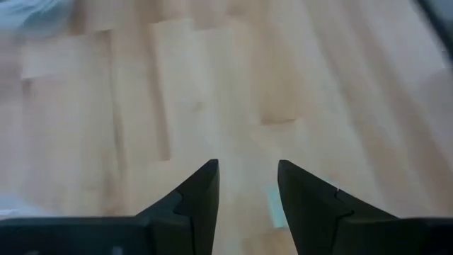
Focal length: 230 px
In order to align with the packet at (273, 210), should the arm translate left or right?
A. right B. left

A

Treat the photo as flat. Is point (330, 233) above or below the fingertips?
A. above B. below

B

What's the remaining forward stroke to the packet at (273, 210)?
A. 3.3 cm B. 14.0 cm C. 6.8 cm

C

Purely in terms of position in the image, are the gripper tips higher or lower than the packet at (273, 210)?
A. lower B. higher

B

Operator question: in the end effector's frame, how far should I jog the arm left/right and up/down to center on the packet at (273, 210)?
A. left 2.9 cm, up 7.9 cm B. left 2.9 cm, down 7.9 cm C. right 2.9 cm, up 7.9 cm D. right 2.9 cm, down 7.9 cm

D

